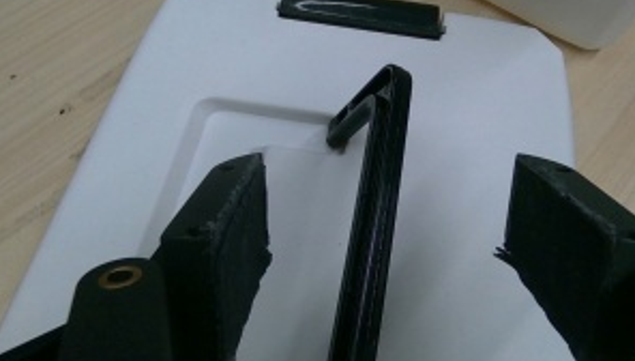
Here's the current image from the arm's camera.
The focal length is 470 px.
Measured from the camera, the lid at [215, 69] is 0.18 m away.
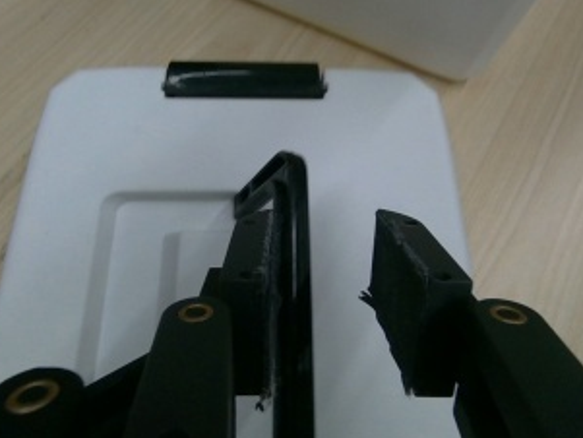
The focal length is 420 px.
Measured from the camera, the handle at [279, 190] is 0.11 m away.
